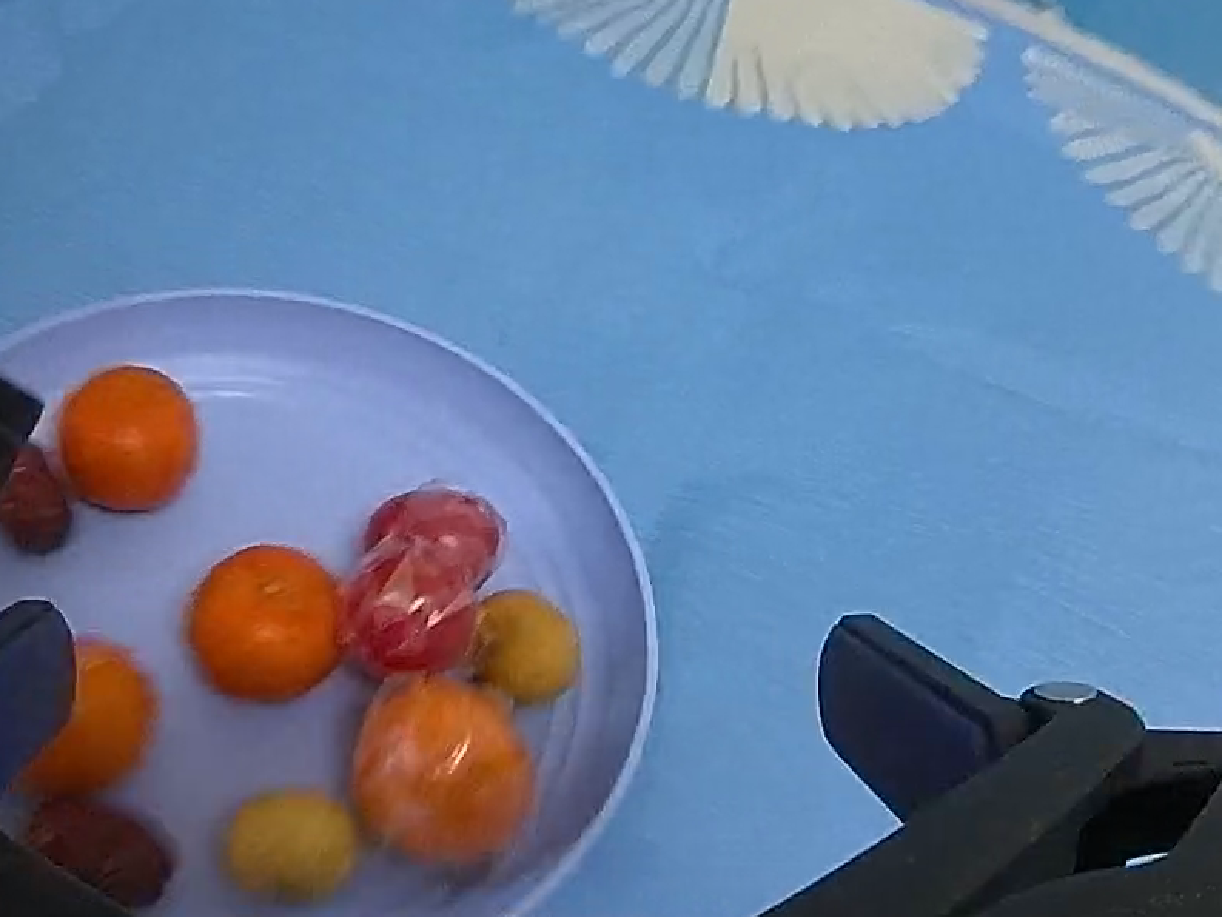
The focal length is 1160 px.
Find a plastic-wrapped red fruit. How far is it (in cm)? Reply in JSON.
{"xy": [453, 521], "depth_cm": 27.9}
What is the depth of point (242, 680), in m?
0.251
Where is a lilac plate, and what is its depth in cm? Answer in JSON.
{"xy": [333, 409], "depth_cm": 32.2}
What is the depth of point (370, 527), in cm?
29.0
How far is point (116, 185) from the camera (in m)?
0.397
